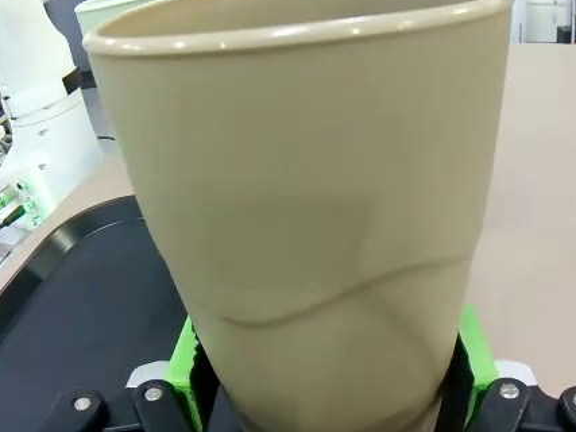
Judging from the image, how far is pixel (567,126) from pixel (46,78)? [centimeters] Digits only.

57.1

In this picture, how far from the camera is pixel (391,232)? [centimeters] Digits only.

7.2

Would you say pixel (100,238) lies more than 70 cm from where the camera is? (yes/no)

No

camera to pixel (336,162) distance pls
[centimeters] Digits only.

6.4

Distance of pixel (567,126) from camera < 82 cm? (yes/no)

Yes

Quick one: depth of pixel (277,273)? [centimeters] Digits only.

7.7

